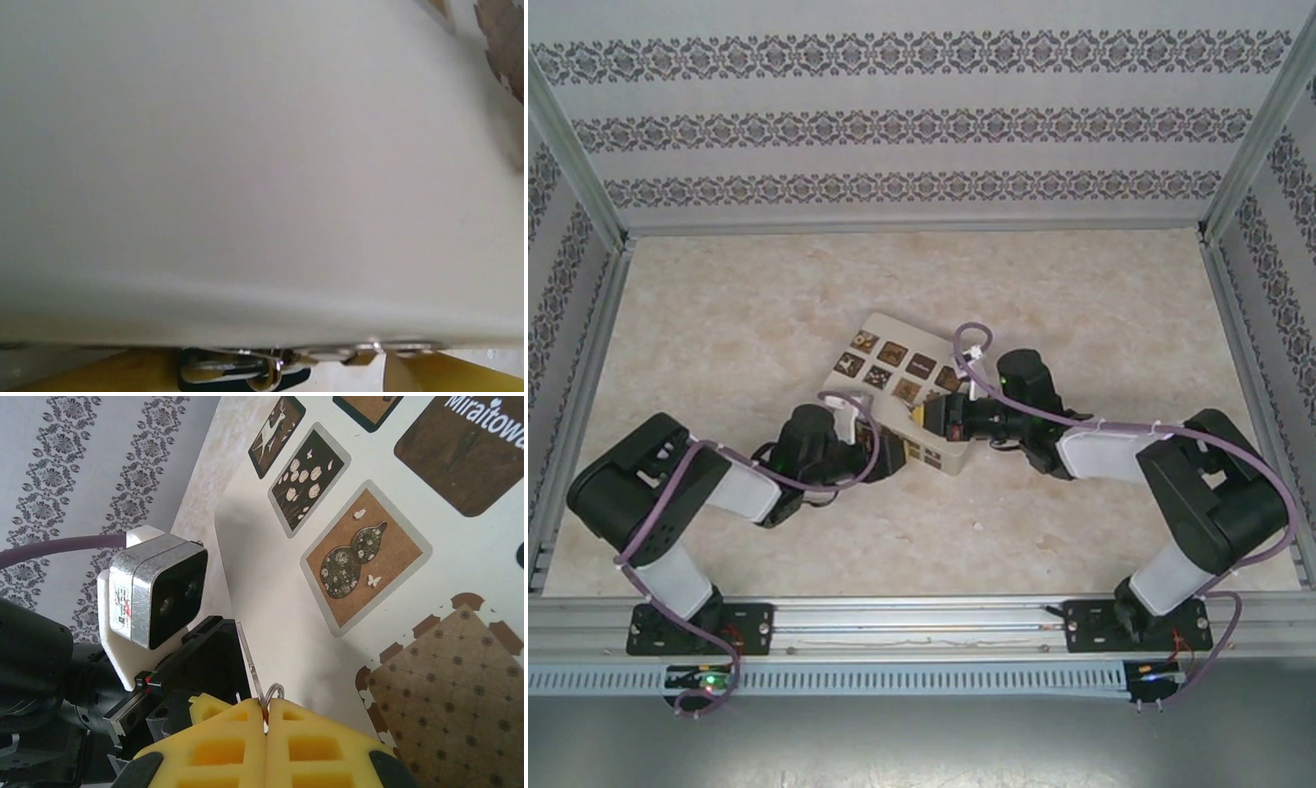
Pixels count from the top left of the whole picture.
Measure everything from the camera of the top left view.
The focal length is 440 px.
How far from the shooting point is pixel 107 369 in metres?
0.077

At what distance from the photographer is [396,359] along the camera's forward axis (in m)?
0.085

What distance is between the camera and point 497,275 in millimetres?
59

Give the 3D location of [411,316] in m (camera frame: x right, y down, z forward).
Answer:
(0.016, 0.013, 0.046)

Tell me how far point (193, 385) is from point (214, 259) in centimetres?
6.7

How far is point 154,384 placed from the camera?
0.074 meters

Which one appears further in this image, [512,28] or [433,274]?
[512,28]

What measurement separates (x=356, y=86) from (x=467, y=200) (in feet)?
0.078

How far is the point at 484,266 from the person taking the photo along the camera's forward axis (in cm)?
5.7

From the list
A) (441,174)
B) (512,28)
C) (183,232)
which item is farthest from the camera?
(512,28)

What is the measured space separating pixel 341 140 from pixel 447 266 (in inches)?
0.82

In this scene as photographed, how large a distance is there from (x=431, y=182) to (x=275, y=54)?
26 millimetres

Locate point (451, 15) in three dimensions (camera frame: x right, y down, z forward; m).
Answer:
(0.032, -0.031, 0.074)

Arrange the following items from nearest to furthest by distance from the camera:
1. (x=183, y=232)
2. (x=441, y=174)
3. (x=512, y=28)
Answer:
(x=183, y=232), (x=441, y=174), (x=512, y=28)

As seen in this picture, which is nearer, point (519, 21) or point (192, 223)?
point (192, 223)

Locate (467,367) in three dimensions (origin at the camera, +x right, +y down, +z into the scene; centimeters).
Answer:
(3.7, 3.1, 7.6)

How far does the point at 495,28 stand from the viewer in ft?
0.289

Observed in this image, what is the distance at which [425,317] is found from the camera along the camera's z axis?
4.7 centimetres

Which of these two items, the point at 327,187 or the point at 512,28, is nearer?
the point at 327,187

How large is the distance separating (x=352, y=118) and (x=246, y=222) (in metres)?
0.018

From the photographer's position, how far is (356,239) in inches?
1.69

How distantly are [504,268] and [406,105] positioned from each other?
2.8 centimetres

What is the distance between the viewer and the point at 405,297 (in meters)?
0.045
